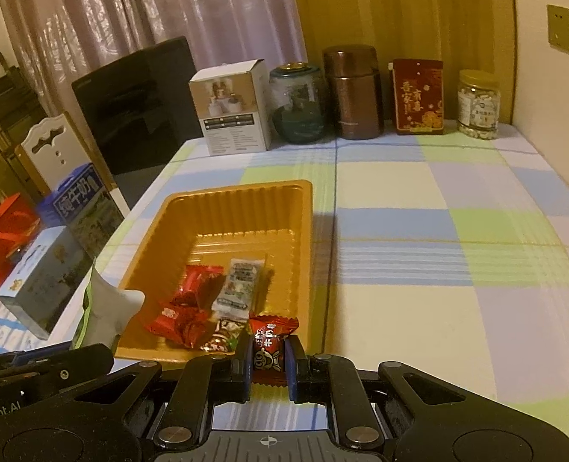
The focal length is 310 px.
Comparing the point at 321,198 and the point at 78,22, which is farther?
the point at 78,22

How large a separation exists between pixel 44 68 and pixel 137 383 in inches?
90.09

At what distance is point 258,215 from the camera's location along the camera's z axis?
1.470ft

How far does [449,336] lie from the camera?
0.28m

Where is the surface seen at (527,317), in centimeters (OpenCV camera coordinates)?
(27.0, 8.5, 26.7)

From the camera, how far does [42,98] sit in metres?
1.57

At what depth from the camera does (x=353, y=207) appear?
46.5 centimetres

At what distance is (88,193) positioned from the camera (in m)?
0.85

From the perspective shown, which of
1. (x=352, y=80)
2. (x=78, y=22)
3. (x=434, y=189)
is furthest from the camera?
(x=78, y=22)

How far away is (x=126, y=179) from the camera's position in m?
1.00

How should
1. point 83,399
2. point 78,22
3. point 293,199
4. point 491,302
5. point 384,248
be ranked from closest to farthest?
point 83,399
point 491,302
point 384,248
point 293,199
point 78,22

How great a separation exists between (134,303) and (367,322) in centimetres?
22.3

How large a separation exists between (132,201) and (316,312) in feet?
3.11

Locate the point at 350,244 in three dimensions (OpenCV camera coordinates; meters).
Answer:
(0.086, 0.016, 0.408)

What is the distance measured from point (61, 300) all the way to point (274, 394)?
0.75 metres

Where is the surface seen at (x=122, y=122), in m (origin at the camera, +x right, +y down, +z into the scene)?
(-0.487, -0.347, 0.853)

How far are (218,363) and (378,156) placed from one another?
0.56 m

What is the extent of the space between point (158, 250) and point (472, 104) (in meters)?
0.65

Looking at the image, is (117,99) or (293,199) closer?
(293,199)

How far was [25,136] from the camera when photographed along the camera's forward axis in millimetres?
1508

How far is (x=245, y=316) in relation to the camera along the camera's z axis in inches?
12.81

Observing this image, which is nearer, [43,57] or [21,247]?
[21,247]

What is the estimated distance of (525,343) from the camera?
0.807 ft
